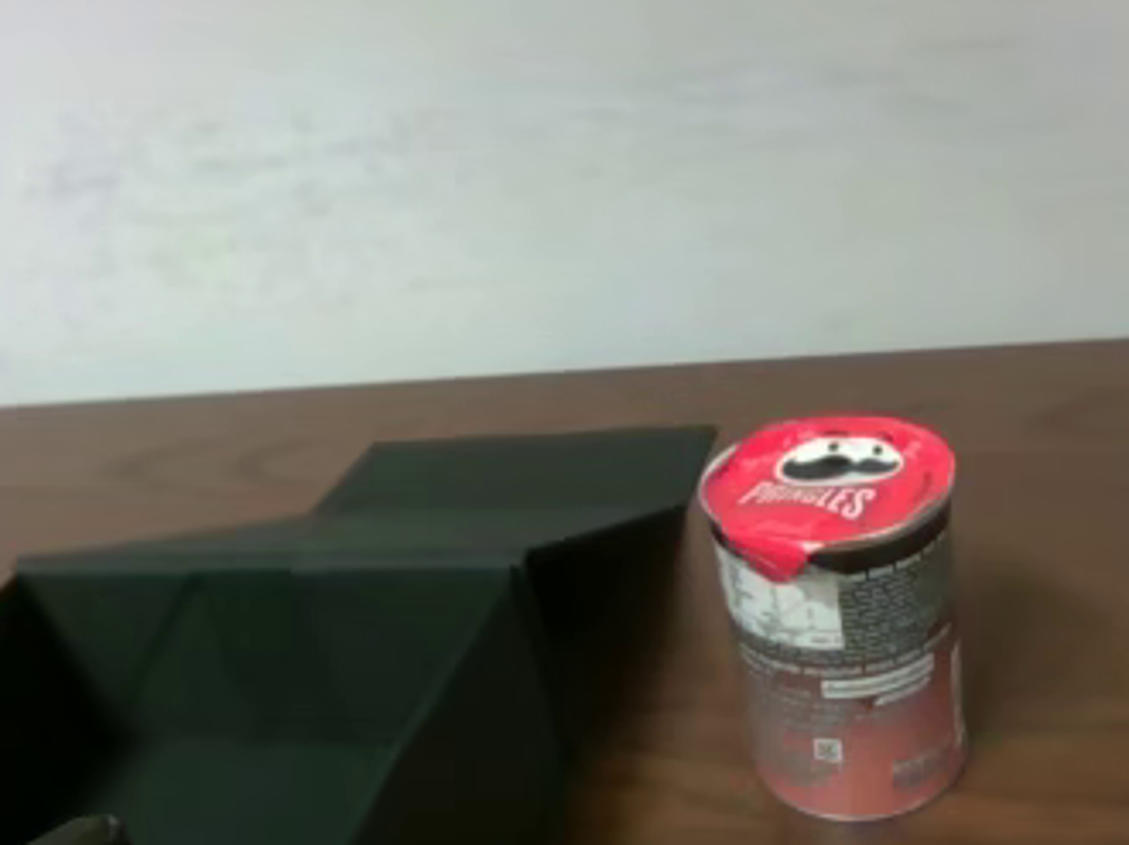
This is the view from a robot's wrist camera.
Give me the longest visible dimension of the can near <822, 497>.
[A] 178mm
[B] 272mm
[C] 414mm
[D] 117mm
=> [D]
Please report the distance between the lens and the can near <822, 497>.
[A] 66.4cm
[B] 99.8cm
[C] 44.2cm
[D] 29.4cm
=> [D]
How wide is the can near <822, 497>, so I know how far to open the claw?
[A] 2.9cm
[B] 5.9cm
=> [B]
